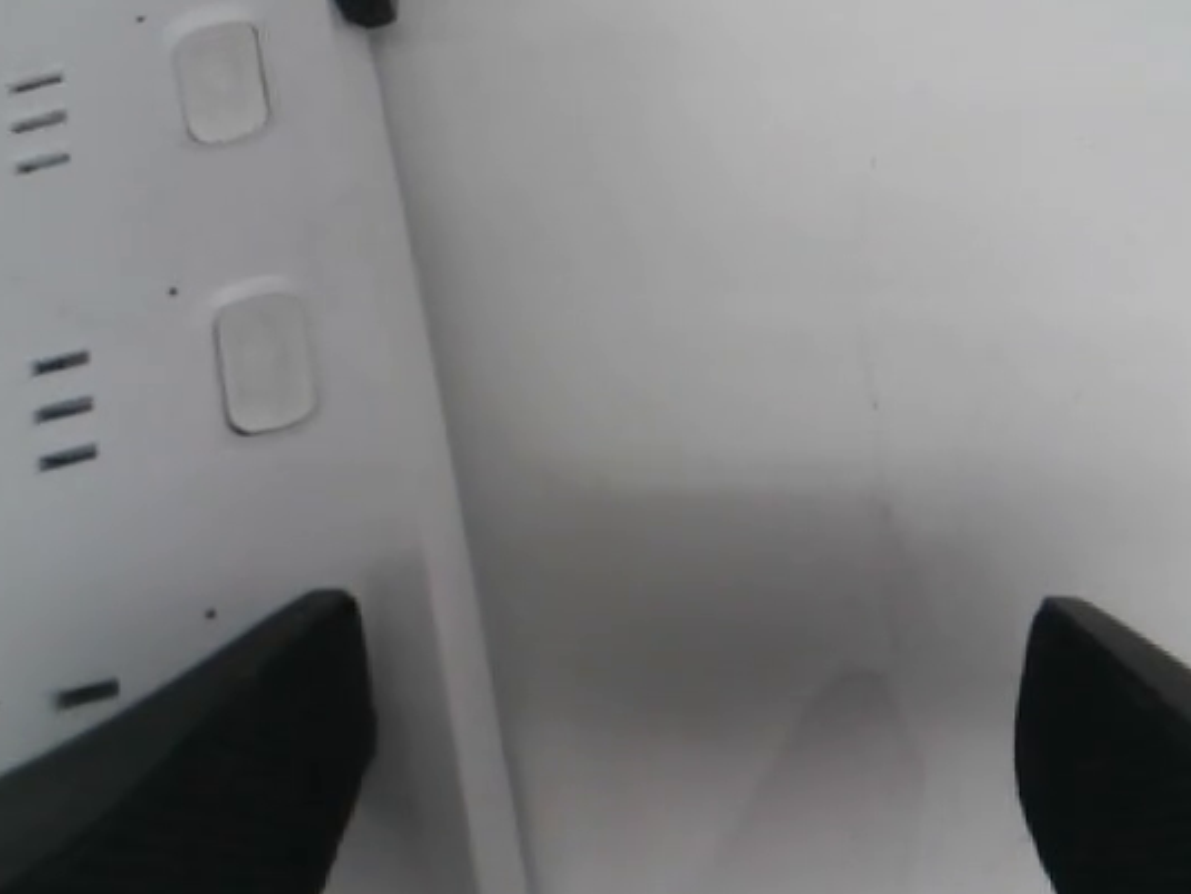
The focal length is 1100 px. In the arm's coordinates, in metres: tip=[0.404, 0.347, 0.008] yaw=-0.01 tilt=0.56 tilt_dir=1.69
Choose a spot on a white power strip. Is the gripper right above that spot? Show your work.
White power strip: at (150, 498)
Spot straight below the gripper: (704, 714)
Offset right in the picture ≈ -0.065 m
Offset up in the picture ≈ 0.025 m
Picture right, in the arm's axes = (cos(yaw), sin(yaw)) = (cos(-0.01), sin(-0.01)) = (1.000, -0.010)
Picture up, in the arm's axes = (-sin(yaw), cos(yaw)) = (0.010, 1.000)
Move = offset right × picture right + offset up × picture up = -0.065 × (1.000, -0.010) + 0.025 × (0.010, 1.000) = (-0.065, 0.026) m
Target = tip + move = (0.404, 0.347) + (-0.065, 0.026) = (0.339, 0.373) m
Distance to move = √((-0.065)² + 0.026²) = 0.070 m
Lined up (within 0.02 m)? 0.070 ≥ 0.02, so no
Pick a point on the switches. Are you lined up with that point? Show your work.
Switches: at (266, 353)
Spot straight below the gripper: (704, 714)
Offset right in the picture ≈ -0.053 m
Offset up in the picture ≈ 0.044 m
Picture right, in the arm's axes = (cos(yaw), sin(yaw)) = (cos(-0.01), sin(-0.01)) = (1.000, -0.010)
Picture up, in the arm's axes = (-sin(yaw), cos(yaw)) = (0.010, 1.000)
Move = offset right × picture right + offset up × picture up = -0.053 × (1.000, -0.010) + 0.044 × (0.010, 1.000) = (-0.053, 0.045) m
Target = tip + move = (0.404, 0.347) + (-0.053, 0.045) = (0.351, 0.392) m
Distance to move = √((-0.053)² + 0.045²) = 0.070 m
Lined up (within 0.02 m)? 0.070 ≥ 0.02, so no
